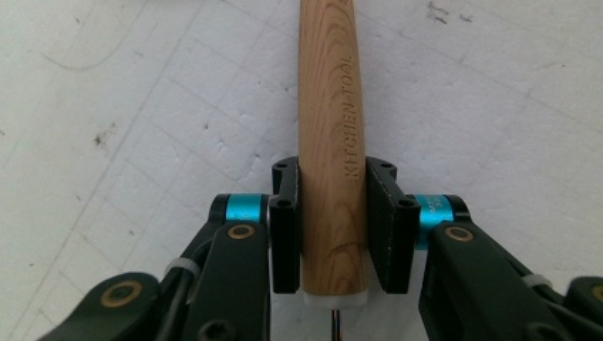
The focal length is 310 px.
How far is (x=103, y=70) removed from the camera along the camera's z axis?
13.8 cm

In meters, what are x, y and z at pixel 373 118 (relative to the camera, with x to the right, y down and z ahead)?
(0.026, -0.019, 0.111)

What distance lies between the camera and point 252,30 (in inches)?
4.84

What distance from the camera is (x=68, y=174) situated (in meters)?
0.139

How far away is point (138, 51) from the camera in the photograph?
0.134 m

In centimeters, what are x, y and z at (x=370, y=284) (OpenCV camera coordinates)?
(2.4, 3.9, 10.6)

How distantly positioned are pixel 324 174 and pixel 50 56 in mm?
150

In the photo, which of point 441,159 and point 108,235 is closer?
point 441,159

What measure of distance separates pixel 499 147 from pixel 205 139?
0.107 m

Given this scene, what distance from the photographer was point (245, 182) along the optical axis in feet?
0.395

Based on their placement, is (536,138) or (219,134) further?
(219,134)

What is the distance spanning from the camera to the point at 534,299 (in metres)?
0.050

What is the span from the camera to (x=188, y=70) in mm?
129

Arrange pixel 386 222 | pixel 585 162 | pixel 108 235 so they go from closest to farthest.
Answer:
pixel 386 222 → pixel 585 162 → pixel 108 235

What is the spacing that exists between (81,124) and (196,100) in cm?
5.9

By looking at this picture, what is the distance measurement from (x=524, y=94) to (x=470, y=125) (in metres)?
0.019

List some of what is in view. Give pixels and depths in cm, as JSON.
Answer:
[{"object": "wooden handle", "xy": [327, 85], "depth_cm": 8.8}]

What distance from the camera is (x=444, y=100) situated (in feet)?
0.349
